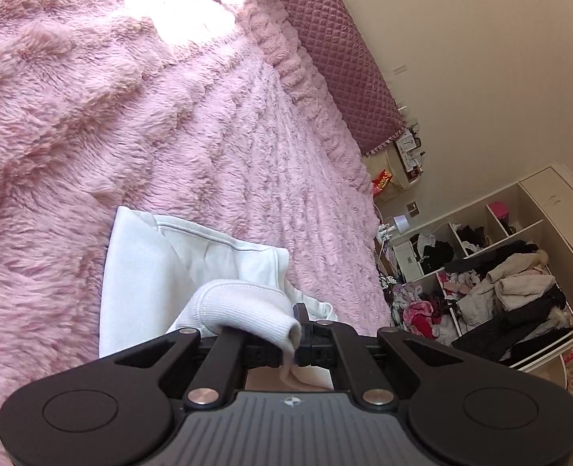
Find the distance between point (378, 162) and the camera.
76.8 inches

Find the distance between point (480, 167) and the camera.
89.6 inches

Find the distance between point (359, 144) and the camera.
73.2 inches

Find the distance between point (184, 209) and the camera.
9.4 inches

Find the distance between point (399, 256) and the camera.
110.1 inches

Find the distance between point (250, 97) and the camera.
24.0 inches

